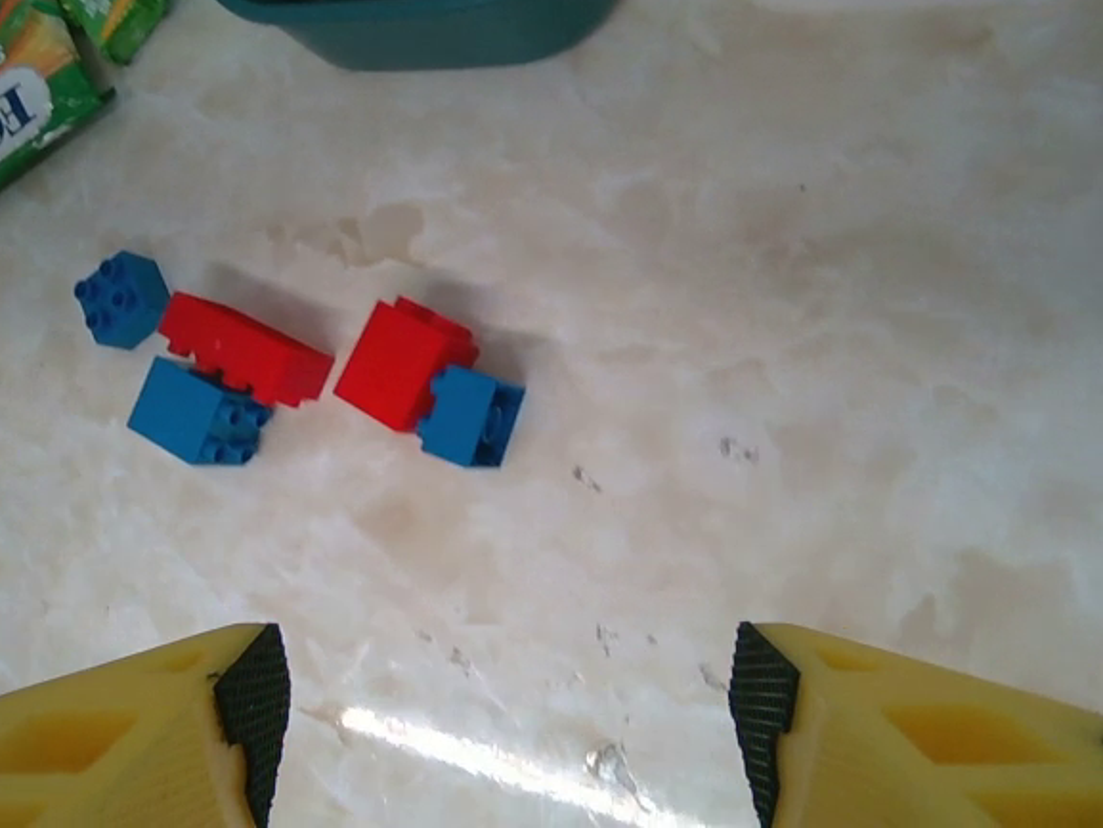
- Does the width of the red lego at (228, 345) exceed 5 cm? True or false?
- False
- Camera distance of the blue lego at (121, 297) (cm)? Round it.
- 33 cm
- Find the true width of the blue lego at (121, 297). Use cm. Round it.
- 4 cm
- How much distance separates the camera from the red lego at (228, 345) (cm)? Round it.
- 29 cm
